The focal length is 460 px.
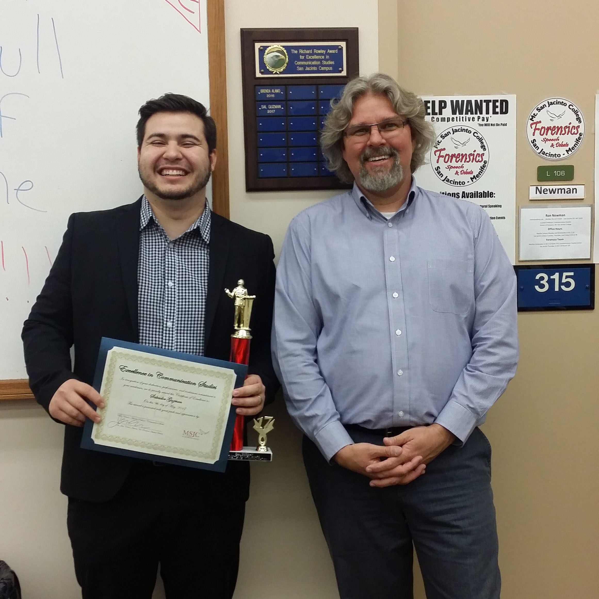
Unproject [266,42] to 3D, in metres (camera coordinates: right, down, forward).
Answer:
(-0.10, -0.75, 1.35)

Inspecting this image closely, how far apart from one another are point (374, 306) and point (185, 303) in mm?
469

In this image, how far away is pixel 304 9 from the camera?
53.4 inches

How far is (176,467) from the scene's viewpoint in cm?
116

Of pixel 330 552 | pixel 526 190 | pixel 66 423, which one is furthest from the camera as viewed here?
pixel 526 190

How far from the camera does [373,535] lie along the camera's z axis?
114 cm

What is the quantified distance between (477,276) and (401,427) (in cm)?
43

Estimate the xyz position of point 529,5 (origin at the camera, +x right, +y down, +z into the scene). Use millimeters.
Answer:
(741, -949, 1495)

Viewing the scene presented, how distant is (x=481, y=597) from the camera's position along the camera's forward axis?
1.10 meters

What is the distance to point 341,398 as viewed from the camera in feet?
3.76

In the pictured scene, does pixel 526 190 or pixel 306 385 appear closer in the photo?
pixel 306 385

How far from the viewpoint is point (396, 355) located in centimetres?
111

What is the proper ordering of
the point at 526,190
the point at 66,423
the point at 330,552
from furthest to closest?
the point at 526,190 → the point at 330,552 → the point at 66,423

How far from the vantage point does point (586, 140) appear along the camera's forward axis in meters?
1.53

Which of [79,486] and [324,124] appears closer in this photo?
[79,486]

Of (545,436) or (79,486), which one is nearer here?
(79,486)

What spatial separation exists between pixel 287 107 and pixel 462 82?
1.95ft

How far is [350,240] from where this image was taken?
1.19 metres

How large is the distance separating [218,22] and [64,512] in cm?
152

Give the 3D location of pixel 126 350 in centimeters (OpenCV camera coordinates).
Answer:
(-37, 11, 100)

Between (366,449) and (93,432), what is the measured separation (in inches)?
24.4

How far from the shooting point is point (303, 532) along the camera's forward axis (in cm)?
148

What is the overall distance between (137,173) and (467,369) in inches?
42.0
